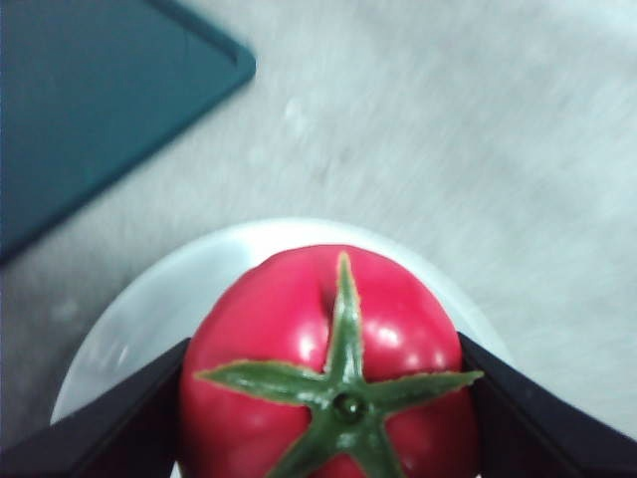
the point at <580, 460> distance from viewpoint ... 69mm
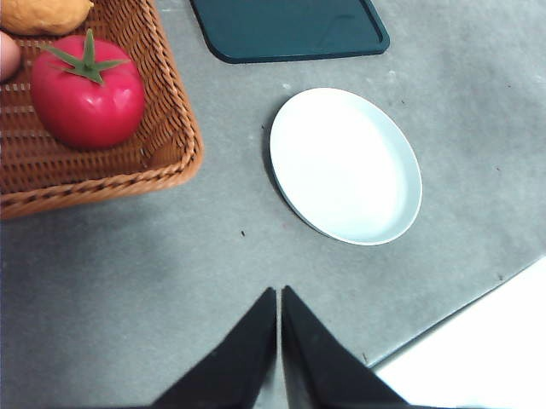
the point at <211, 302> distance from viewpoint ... 322mm
